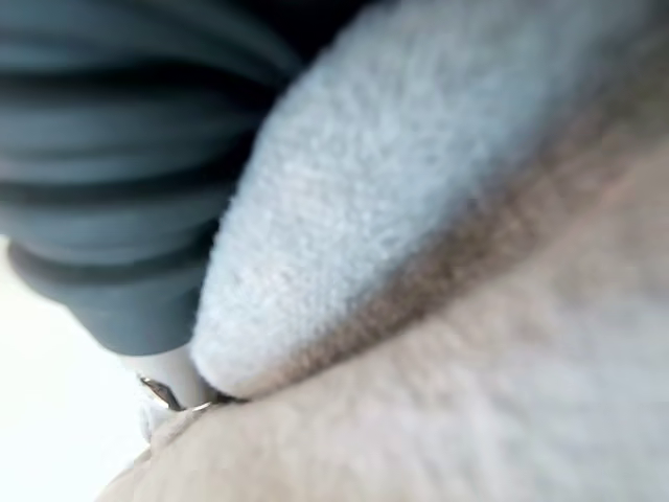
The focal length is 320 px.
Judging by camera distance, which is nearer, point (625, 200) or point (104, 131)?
point (625, 200)

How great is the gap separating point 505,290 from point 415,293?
0.023m

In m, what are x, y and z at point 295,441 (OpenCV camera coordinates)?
(-0.006, 0.036, 0.063)

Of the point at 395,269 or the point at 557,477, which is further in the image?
the point at 395,269

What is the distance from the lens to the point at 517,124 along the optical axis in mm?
69

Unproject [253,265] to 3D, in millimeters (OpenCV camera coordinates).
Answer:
(-17, 0, 76)

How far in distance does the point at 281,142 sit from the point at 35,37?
7.0cm

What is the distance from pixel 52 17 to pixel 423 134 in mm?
87

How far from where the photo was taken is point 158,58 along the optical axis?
2.25 inches

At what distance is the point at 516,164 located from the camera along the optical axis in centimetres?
7.3

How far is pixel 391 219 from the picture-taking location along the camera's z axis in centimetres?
6.2

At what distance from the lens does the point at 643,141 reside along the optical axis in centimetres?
6.0

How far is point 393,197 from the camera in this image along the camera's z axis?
6.1 centimetres

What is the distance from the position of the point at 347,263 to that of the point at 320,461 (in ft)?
0.123

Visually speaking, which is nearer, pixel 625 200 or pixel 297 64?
pixel 625 200

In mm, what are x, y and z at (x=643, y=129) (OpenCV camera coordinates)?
(63, -26, 61)

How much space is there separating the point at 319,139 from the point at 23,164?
0.323 feet

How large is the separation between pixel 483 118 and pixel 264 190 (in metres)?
0.049

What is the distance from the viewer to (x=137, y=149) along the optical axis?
66mm

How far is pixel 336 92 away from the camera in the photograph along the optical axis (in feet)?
0.182

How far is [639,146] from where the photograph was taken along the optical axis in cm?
6.0
